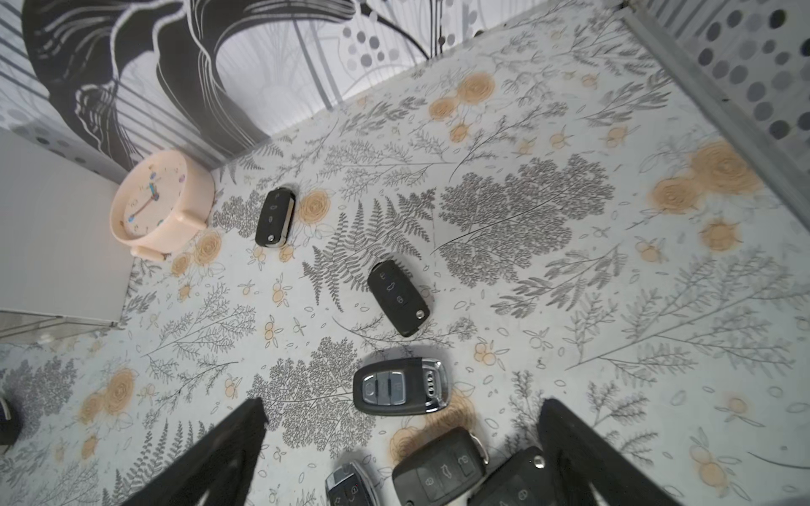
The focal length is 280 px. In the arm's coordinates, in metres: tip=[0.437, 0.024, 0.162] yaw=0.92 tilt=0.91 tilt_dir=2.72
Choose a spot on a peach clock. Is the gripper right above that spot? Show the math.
Peach clock: pixel (164, 195)
Going straight down, the gripper lands at: (453, 398)
Offset right in the picture ≈ -0.343 m
Offset up in the picture ≈ 0.210 m
Picture right, in the arm's axes = (cos(yaw), sin(yaw)) = (cos(0.92), sin(0.92)) = (0.606, 0.796)
Picture up, in the arm's axes = (-sin(yaw), cos(yaw)) = (-0.796, 0.606)
Move = offset right × picture right + offset up × picture up = -0.343 × (0.606, 0.796) + 0.210 × (-0.796, 0.606) = (-0.375, -0.146) m
Target = tip + move = (0.437, 0.024) + (-0.375, -0.146) = (0.062, -0.122) m
Distance to move = √((-0.375)² + (-0.146)²) = 0.402 m
Lined up (within 0.02 m)? 0.402 ≥ 0.02, so no
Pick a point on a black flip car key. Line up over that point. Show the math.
Black flip car key: pixel (279, 203)
Going straight down, the gripper lands at: (453, 398)
Offset right in the picture ≈ -0.178 m
Offset up in the picture ≈ 0.181 m
Picture right, in the arm's axes = (cos(yaw), sin(yaw)) = (cos(0.92), sin(0.92)) = (0.606, 0.796)
Picture up, in the arm's axes = (-sin(yaw), cos(yaw)) = (-0.796, 0.606)
Move = offset right × picture right + offset up × picture up = -0.178 × (0.606, 0.796) + 0.181 × (-0.796, 0.606) = (-0.252, -0.032) m
Target = tip + move = (0.437, 0.024) + (-0.252, -0.032) = (0.185, -0.008) m
Distance to move = √((-0.252)² + (-0.032)²) = 0.254 m
Lined up before moving (within 0.02 m)? 0.254 ≥ 0.02, so no
